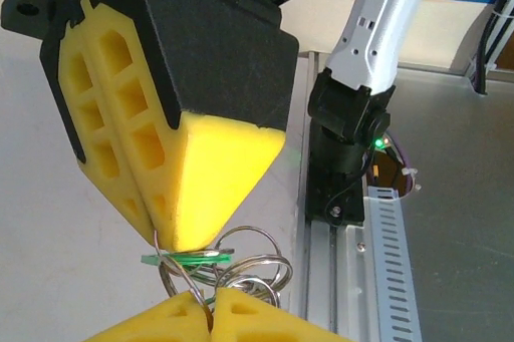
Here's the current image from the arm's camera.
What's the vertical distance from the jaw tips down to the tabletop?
About 29.4 cm

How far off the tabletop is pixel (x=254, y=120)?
About 32.4 cm

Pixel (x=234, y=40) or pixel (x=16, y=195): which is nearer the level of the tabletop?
Pixel (x=16, y=195)

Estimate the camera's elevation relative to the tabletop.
About 38.5 cm

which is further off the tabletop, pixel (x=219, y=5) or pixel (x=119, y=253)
Pixel (x=219, y=5)

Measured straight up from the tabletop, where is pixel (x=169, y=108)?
About 33.4 cm

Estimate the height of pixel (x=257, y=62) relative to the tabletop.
About 33.2 cm

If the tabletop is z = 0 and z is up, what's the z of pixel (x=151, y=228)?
About 30.1 cm

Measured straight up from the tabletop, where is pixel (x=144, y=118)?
About 32.7 cm

